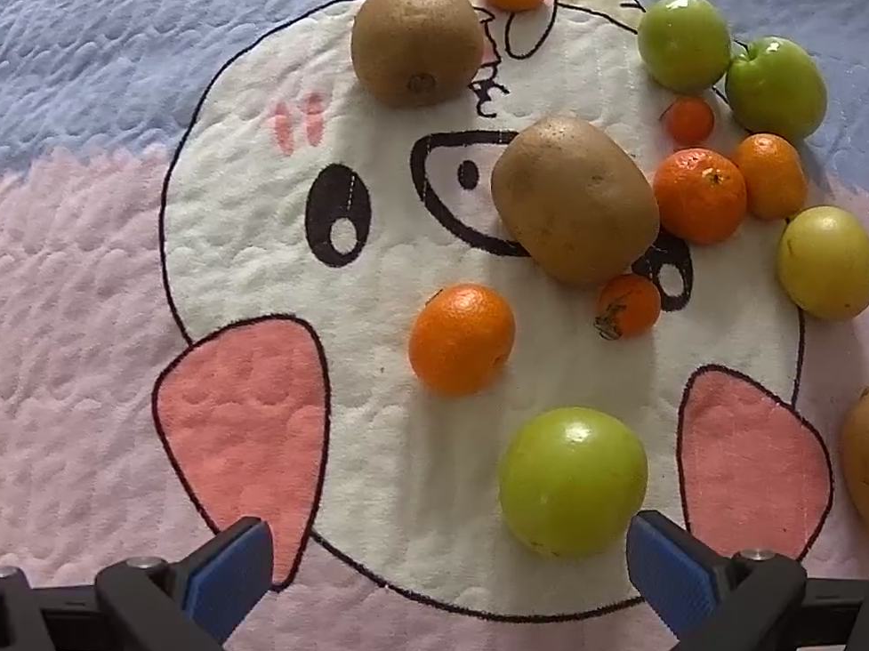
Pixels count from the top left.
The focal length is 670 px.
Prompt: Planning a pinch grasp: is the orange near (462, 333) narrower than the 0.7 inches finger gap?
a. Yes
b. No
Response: b.

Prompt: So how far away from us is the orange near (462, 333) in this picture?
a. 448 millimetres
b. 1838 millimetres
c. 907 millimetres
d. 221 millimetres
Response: d.

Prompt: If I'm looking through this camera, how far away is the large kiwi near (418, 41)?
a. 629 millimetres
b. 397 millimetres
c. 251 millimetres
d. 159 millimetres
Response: c.

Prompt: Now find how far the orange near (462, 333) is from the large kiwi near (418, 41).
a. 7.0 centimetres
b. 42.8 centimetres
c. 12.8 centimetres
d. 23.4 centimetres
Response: c.

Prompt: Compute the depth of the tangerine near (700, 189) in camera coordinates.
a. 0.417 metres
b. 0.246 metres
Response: b.

